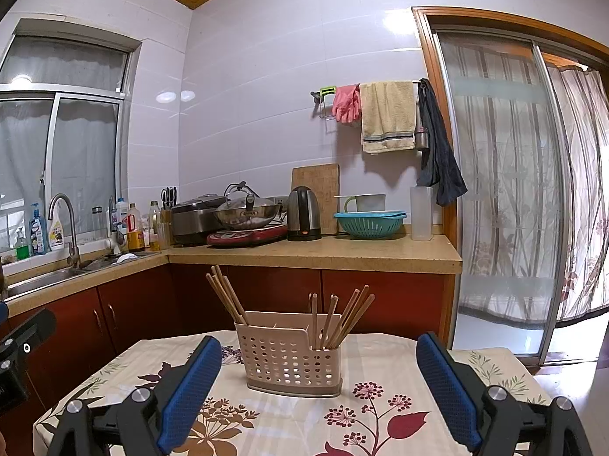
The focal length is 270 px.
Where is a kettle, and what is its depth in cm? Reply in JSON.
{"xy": [303, 212], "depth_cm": 109.3}
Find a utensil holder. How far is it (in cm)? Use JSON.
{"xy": [289, 357], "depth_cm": 44.2}
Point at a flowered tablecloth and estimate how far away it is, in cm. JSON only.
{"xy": [298, 435], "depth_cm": 36.0}
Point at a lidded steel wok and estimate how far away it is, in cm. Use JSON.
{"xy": [248, 215], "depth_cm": 108.8}
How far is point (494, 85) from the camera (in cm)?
102.2
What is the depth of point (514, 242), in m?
1.180
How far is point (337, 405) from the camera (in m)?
0.430
